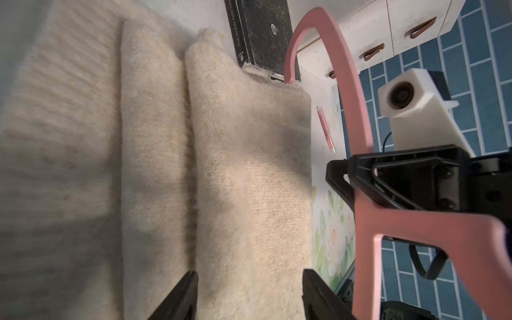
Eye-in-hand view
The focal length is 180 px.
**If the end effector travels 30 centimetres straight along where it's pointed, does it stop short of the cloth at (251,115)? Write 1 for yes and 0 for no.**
0

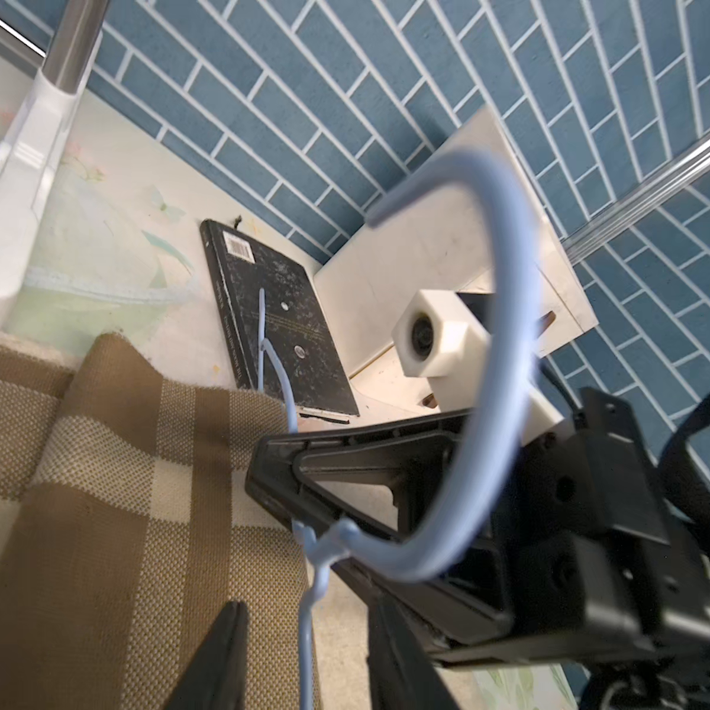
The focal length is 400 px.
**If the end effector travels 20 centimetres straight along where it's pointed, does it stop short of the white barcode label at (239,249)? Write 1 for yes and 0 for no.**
1

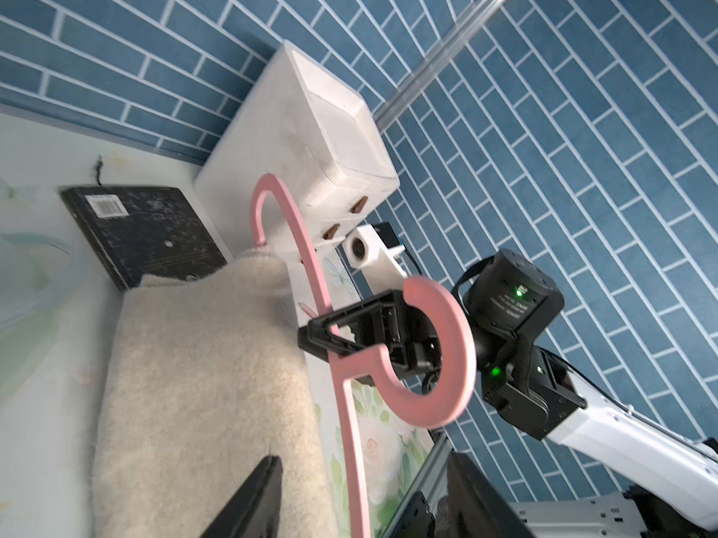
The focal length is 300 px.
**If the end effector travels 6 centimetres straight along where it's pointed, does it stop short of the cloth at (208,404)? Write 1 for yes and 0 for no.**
1

